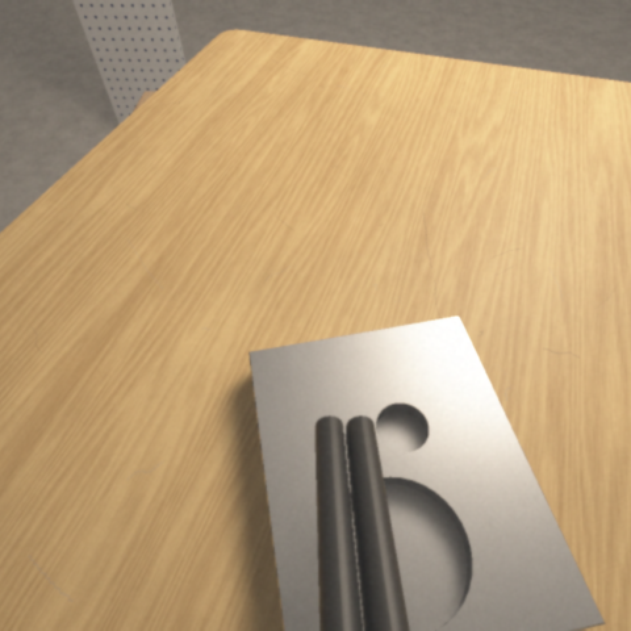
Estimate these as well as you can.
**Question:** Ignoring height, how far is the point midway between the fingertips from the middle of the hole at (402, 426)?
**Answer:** roughly 1.0 in

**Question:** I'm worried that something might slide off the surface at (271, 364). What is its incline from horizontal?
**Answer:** roughly 0 degrees

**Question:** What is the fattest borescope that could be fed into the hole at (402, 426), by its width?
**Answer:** roughly 0.7 in

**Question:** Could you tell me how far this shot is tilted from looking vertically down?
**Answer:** roughly 37 degrees

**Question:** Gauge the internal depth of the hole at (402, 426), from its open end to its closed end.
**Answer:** roughly 0.3 in

